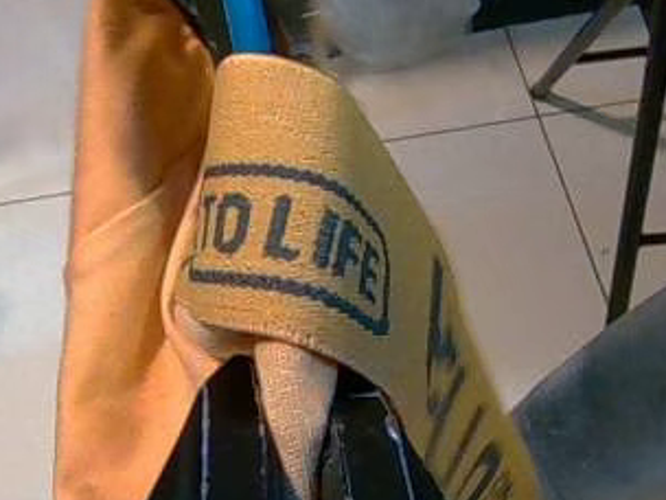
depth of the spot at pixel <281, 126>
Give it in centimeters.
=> 9.4
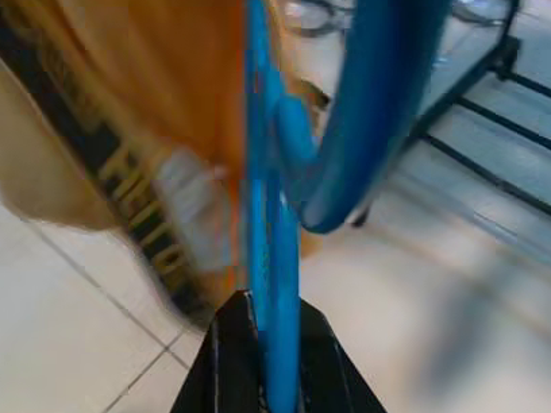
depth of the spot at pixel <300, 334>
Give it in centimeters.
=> 7.9
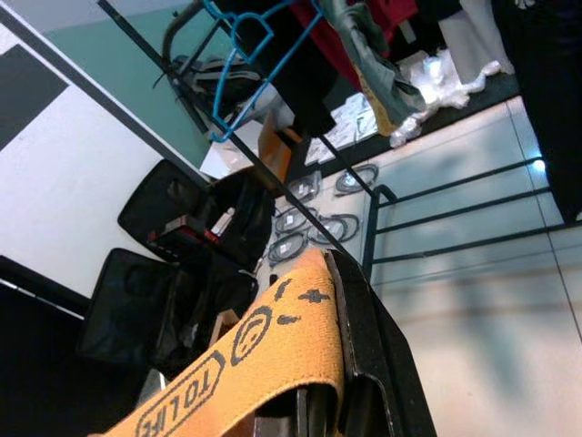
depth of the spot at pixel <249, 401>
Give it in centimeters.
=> 6.7
